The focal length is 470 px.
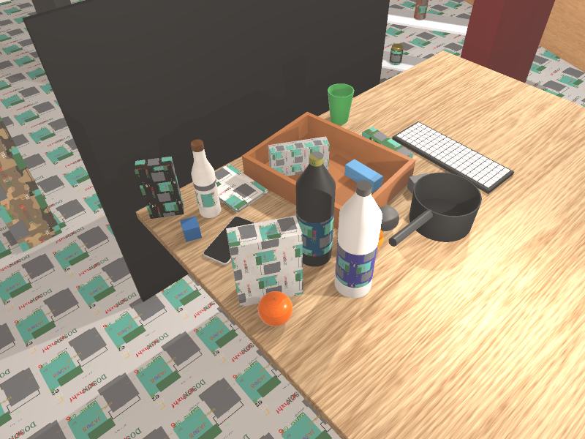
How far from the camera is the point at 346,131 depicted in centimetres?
145.4

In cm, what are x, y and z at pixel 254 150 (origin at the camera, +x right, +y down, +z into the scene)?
(-11.1, -20.4, 139.5)

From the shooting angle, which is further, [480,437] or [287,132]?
[287,132]

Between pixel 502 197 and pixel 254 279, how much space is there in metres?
0.768

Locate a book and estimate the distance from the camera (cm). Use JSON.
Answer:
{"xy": [237, 188], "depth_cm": 137.2}

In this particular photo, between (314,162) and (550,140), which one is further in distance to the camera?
(550,140)

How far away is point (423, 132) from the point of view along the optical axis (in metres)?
1.540

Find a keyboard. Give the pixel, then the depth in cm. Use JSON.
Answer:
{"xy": [453, 156], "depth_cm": 145.2}

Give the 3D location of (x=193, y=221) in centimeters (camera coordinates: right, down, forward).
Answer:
(-25.9, 0.5, 123.9)

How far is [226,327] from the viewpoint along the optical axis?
6.391 feet

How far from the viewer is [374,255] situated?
3.362 feet

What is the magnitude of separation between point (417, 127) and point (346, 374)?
0.906 metres

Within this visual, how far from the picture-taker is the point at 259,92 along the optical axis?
1.845 metres

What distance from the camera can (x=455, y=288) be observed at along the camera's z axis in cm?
112.3

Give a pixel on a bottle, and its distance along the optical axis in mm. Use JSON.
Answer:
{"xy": [204, 182], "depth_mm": 1216}

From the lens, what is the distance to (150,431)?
165.9 cm

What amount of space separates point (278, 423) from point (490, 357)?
92.3 cm

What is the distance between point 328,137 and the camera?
1.517 meters

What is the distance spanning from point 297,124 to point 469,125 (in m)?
0.587

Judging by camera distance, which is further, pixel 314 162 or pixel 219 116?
pixel 219 116
